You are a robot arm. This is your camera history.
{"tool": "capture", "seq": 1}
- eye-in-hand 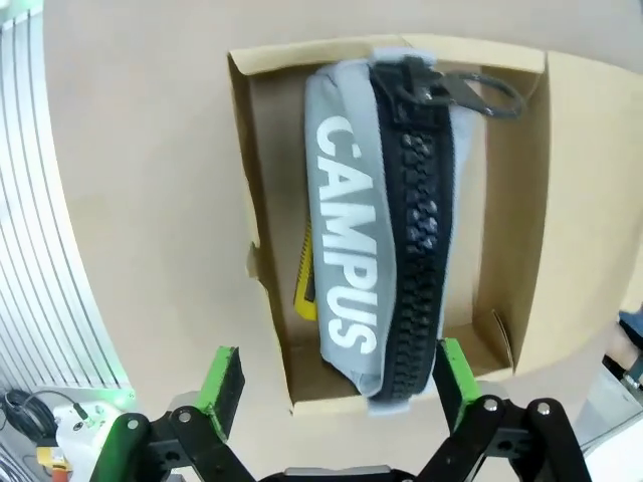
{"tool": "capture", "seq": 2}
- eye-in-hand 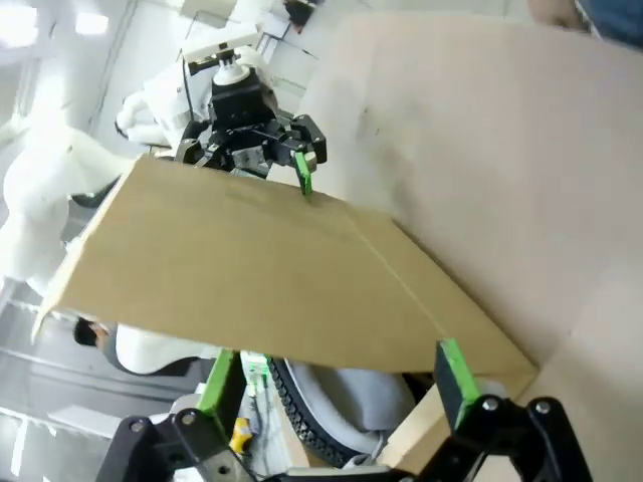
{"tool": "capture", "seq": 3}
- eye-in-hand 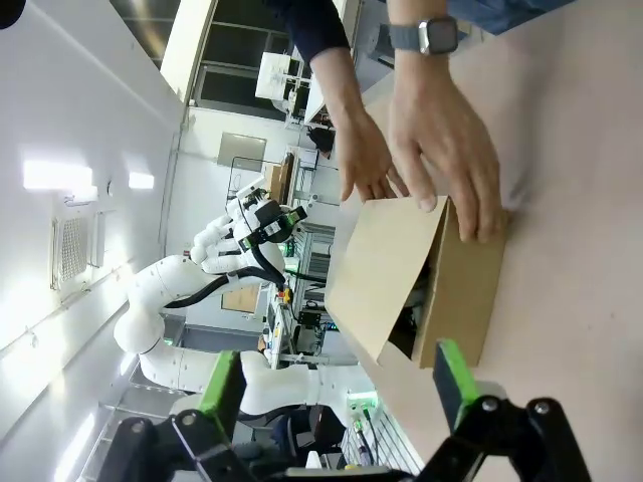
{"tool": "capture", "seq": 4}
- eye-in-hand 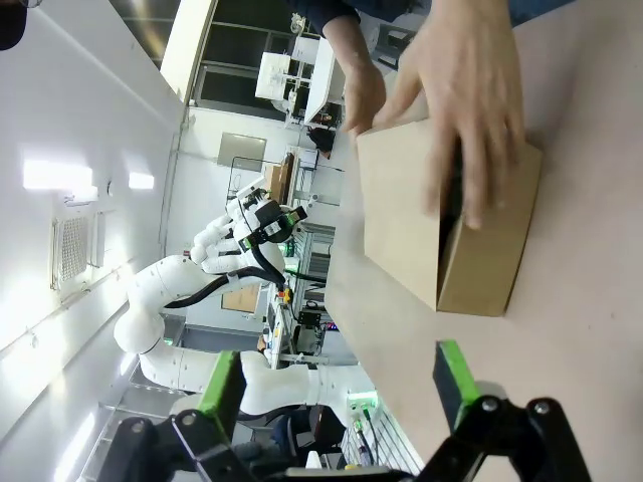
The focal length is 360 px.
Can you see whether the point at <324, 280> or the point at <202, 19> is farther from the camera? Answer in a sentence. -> Of the point at <324, 280> and the point at <202, 19>, the more remote from the camera is the point at <202, 19>.
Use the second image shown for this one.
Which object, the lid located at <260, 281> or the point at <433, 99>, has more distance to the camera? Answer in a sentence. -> Of the lid located at <260, 281> and the point at <433, 99>, the one with the larger depth is the point at <433, 99>.
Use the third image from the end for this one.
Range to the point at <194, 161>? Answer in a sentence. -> The point at <194, 161> lies at roughly 35cm from the camera.
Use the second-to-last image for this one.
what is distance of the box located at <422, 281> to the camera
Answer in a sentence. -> The z-distance from the camera to the box located at <422, 281> is 37cm.
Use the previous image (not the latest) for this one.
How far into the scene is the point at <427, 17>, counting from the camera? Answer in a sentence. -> Measured from the camera, the point at <427, 17> is 27cm away.
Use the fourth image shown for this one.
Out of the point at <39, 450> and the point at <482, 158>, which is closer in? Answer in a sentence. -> Comparing the point at <39, 450> and the point at <482, 158>, the smaller distance from the camera belongs to the point at <482, 158>.
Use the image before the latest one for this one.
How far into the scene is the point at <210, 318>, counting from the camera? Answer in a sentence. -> The picture puts the point at <210, 318> at a depth of 591cm.
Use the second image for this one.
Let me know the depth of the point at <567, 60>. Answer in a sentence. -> The depth of the point at <567, 60> is 23cm.
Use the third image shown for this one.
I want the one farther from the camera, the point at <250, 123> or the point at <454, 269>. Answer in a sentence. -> Comparing how far the point at <250, 123> and the point at <454, 269> are from the camera, the farther is the point at <250, 123>.
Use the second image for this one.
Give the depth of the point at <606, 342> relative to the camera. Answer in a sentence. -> The point at <606, 342> sits 17cm from the camera.
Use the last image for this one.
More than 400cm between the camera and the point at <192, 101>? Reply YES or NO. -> YES
